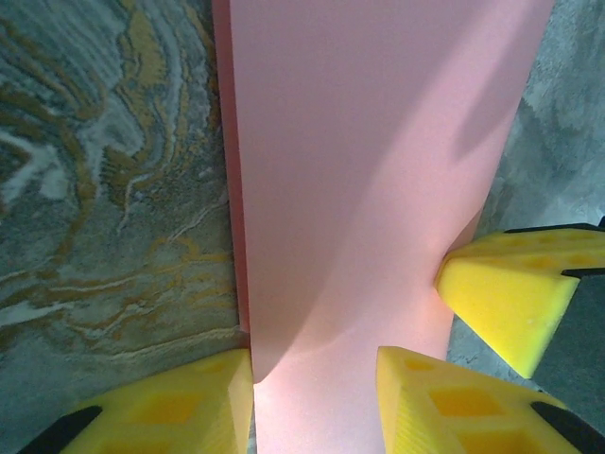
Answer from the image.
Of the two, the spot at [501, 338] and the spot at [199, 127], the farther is the spot at [501, 338].
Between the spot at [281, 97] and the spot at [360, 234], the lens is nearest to the spot at [281, 97].
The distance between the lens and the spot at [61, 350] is 6.4 cm.
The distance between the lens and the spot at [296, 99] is 7.2 cm.
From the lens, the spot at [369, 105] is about 8.4 cm away.
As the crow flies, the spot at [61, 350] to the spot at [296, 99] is 6.2 cm.
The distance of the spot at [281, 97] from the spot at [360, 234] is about 4.4 cm.
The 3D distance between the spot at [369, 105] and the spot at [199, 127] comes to 4.0 cm.
